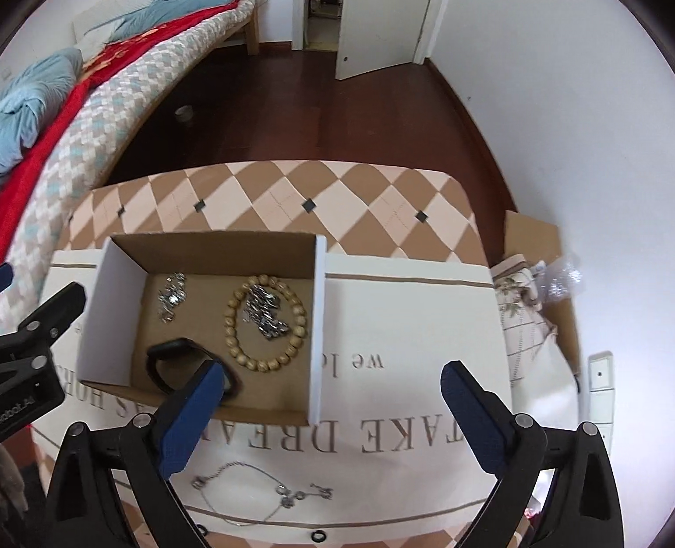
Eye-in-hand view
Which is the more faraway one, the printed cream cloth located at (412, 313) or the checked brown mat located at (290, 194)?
The checked brown mat
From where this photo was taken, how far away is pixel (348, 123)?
~102.8 cm
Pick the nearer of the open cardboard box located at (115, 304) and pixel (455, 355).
The open cardboard box located at (115, 304)
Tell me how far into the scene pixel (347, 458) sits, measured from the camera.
~17.9 cm
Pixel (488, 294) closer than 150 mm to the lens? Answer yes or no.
No
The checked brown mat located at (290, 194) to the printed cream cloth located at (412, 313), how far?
~17.2 cm
